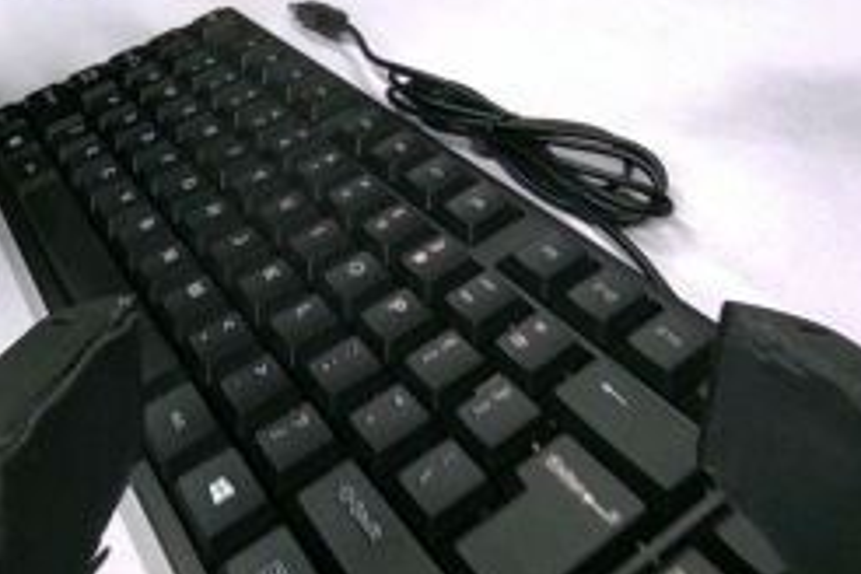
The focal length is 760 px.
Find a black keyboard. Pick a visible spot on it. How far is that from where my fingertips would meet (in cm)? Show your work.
Where the fingertips would meet: at (405, 325), depth ~ 11.2 cm
Black keyboard: at (446, 523), depth ~ 15.0 cm
Forward = object depth - fingertip depth = 15.0 - 11.2 = 3.8 cm
Right of the fingertips ~ 1.1 cm
Down from the fingertips ~ 4.1 cm
Straight-line distance = sqrt(forward**2 + right**2 + down**2) = sqrt(3.8**2 + 1.1**2 + 4.1**2) = 5.7 cm
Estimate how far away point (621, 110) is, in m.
0.273
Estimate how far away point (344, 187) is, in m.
0.229
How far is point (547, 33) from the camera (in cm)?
32.1
